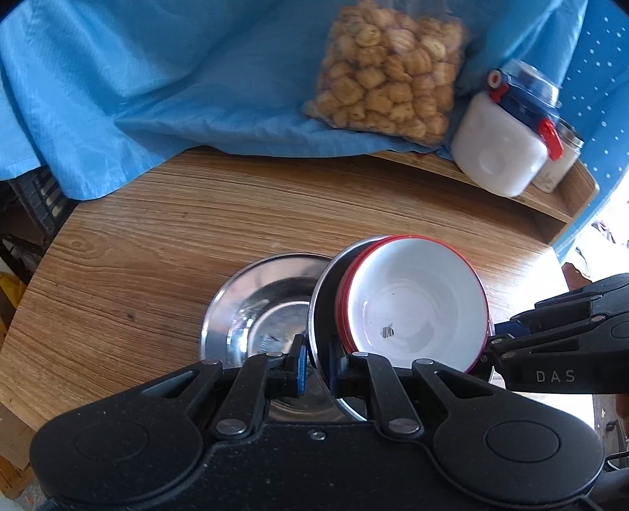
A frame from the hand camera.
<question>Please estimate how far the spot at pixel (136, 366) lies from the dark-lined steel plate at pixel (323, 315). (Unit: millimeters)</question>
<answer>Just about 176 mm.</answer>
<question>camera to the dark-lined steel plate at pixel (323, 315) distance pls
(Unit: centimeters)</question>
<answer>The camera is 14.8 cm from the dark-lined steel plate at pixel (323, 315).</answer>
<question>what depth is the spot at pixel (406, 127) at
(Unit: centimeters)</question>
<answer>Around 28.8 cm.</answer>
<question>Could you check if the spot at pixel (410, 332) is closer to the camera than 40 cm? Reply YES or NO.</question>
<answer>YES</answer>
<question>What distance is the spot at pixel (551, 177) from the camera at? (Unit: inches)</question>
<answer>It's about 12.3 in away.</answer>
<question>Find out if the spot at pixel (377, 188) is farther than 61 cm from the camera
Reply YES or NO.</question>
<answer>NO</answer>
